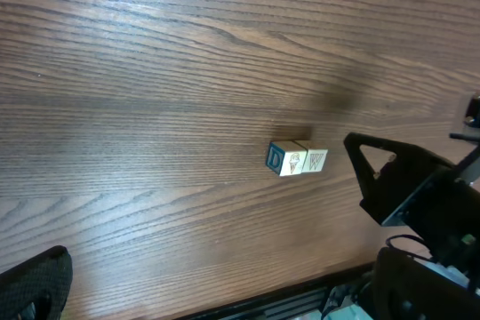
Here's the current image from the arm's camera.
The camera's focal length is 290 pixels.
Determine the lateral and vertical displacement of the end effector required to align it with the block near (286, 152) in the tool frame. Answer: right 73 millimeters; down 54 millimeters
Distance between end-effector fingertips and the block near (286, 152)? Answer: 227 millimeters
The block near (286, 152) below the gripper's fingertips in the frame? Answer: no
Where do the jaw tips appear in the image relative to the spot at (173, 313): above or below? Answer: above
